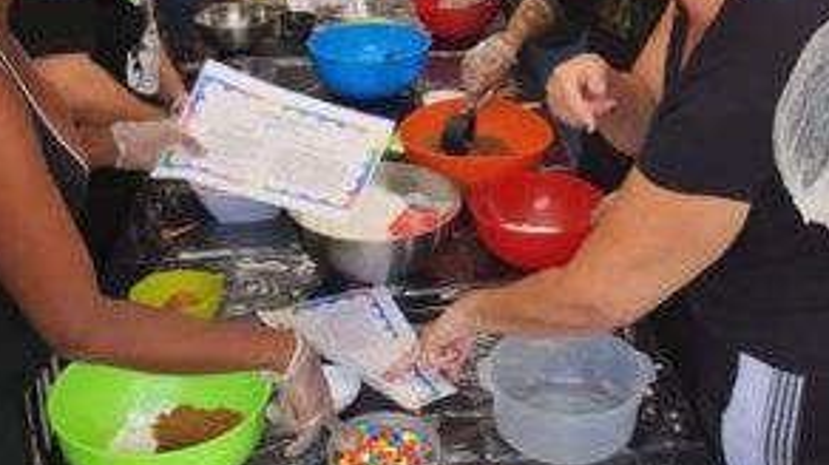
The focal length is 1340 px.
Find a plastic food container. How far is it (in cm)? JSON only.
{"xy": [566, 395], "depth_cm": 155.4}
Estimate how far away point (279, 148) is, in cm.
181.7
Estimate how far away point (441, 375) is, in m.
1.52
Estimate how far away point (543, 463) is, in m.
1.39
